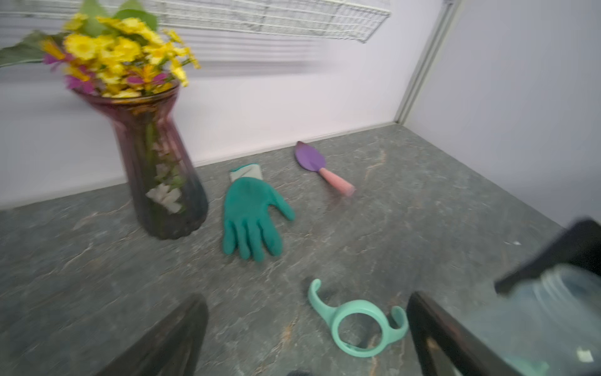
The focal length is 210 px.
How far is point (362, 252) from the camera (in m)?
0.373
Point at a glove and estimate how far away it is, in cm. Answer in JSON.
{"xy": [251, 195], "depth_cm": 40.4}
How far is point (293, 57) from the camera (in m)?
0.483
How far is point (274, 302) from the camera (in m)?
0.293
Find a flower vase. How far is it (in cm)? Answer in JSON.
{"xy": [167, 192], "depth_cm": 29.0}
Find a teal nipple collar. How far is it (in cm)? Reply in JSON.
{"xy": [330, 314], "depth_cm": 26.0}
